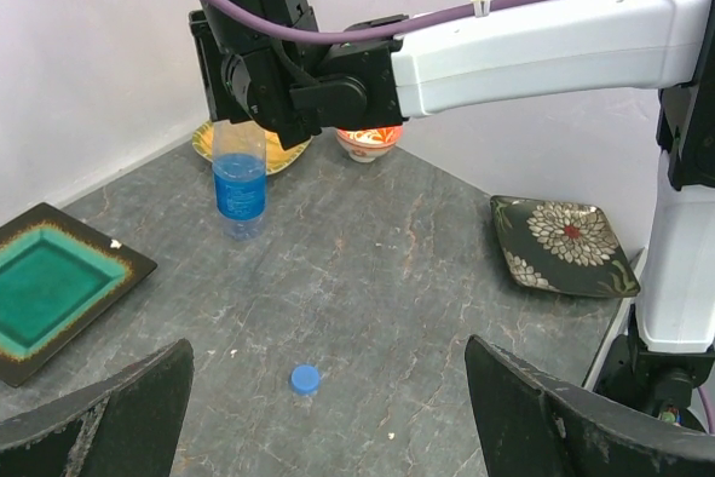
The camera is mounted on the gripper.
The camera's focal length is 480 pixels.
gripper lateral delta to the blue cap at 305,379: left: 3 centimetres
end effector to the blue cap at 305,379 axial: 18 centimetres
